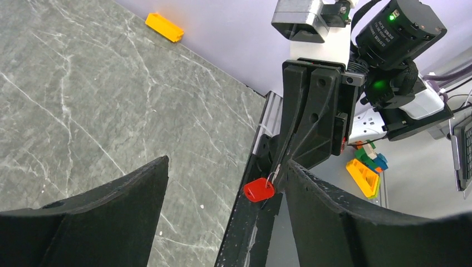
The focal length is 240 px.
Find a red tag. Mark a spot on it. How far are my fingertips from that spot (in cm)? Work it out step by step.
Where the fingertips would meet: pixel (225, 163), depth ≈ 14.9 cm
Red tag: pixel (259, 191), depth ≈ 25.0 cm
Forward = object depth - fingertip depth = 25.0 - 14.9 = 10.1 cm
Right of the fingertips ≈ 3.1 cm
Down from the fingertips ≈ 4.1 cm
Total distance = √(forward² + right² + down²) = √(10.1² + 3.1² + 4.1²) = 11.3 cm
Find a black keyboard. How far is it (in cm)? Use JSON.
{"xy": [462, 129], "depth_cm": 53.2}
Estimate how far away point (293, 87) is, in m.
0.24
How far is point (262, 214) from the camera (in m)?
0.62
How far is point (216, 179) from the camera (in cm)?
60.4
